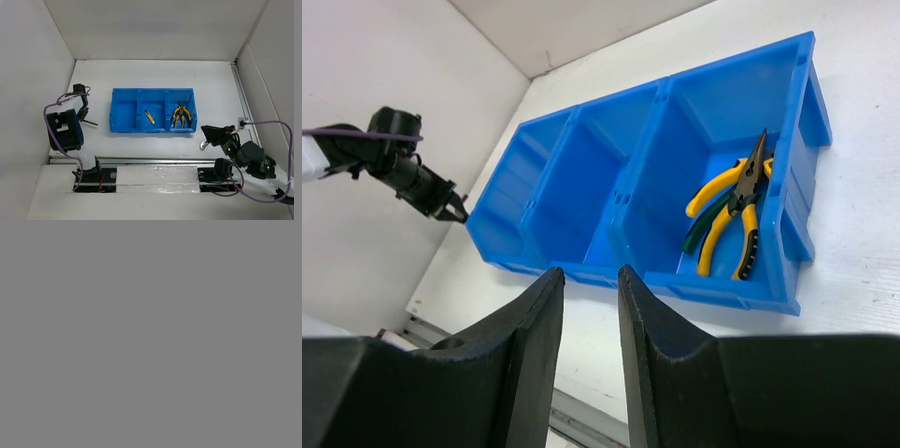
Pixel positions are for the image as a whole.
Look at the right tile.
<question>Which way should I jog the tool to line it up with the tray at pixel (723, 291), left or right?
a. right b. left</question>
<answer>a.</answer>
